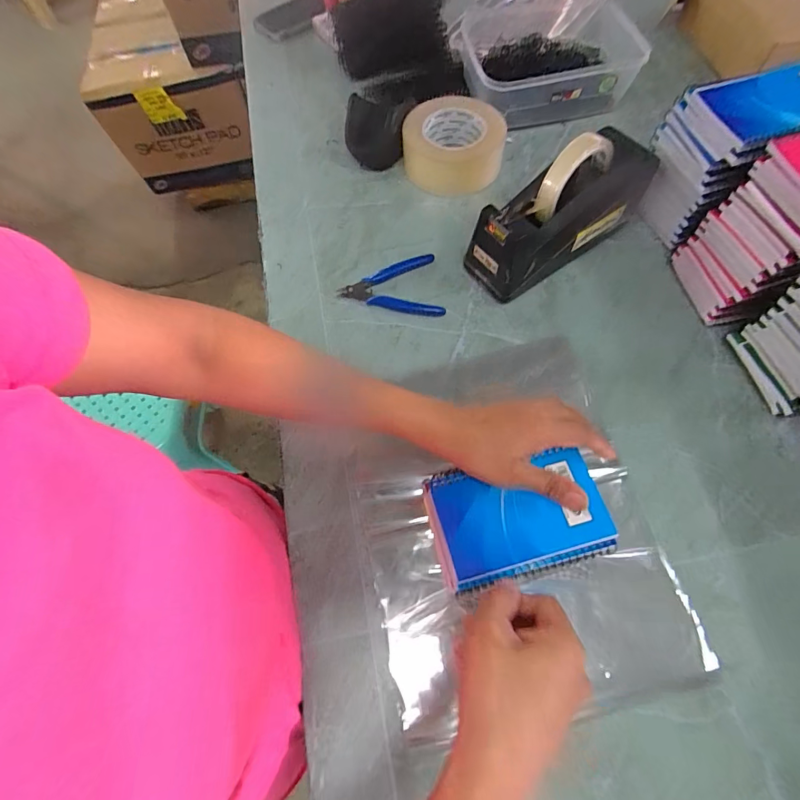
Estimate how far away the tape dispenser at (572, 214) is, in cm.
46.9
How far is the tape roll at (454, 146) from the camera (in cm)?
58.6
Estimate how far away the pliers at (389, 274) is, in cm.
50.2
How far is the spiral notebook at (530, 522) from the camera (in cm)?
34.0
